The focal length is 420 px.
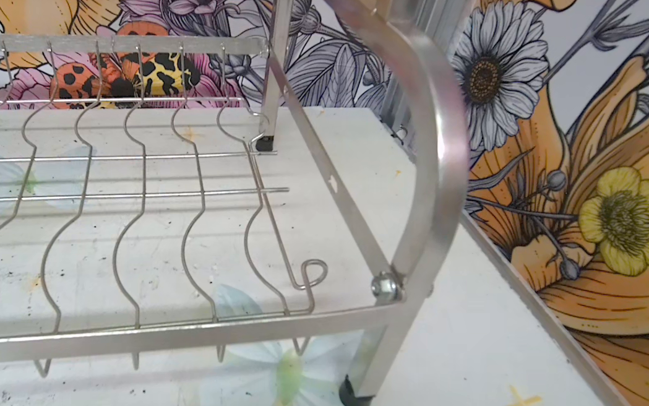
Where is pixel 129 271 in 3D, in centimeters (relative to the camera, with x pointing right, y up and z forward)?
(-12.6, -4.1, 24.6)

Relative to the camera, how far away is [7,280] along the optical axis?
0.706 feet

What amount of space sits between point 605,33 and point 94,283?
0.372 metres

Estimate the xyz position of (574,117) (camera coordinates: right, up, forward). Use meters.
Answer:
(0.171, 0.055, 0.358)

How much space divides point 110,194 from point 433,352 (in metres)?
0.247

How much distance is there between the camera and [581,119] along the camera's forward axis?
0.353m

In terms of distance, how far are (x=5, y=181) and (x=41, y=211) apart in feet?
0.181

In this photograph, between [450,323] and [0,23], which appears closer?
[450,323]

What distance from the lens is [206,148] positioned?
1.265 ft

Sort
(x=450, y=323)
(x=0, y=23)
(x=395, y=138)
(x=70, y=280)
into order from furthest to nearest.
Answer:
1. (x=395, y=138)
2. (x=0, y=23)
3. (x=450, y=323)
4. (x=70, y=280)

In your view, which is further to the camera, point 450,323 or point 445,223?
point 450,323

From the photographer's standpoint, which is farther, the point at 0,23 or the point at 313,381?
the point at 0,23

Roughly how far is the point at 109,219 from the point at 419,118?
0.226 metres

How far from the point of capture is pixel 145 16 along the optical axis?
38.0 centimetres

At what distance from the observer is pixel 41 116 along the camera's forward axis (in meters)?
0.372

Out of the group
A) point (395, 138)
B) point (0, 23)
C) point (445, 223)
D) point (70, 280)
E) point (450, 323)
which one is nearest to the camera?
point (445, 223)

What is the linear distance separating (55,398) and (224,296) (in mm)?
109

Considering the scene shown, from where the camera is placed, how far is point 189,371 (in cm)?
21.1

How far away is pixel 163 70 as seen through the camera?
41.3 centimetres

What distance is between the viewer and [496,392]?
26.0 centimetres

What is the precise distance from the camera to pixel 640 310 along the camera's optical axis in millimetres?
312

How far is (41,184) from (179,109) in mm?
175

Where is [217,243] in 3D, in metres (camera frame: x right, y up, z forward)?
(-0.076, -0.027, 0.284)
